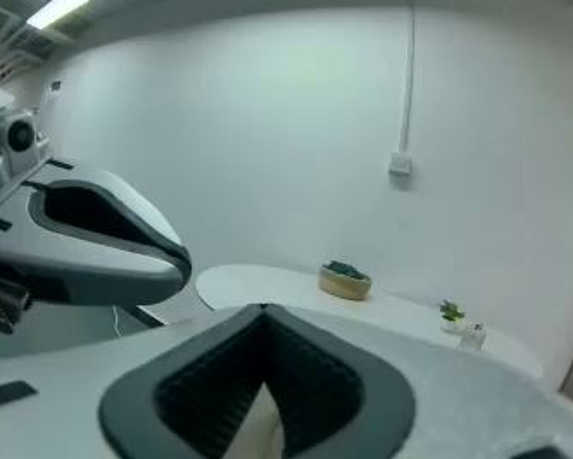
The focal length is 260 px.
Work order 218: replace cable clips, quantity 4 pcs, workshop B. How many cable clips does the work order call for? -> The work order calls for 4 pcs of cable clips.
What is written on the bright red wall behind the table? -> The wall is pale, not red, and has no visible writing.
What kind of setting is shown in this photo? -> An indoor room with pale walls
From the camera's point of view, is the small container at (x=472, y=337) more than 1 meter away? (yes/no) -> No
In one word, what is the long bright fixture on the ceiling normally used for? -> Lighting
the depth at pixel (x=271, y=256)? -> ~1.36 meters
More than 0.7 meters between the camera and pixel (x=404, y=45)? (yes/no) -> Yes
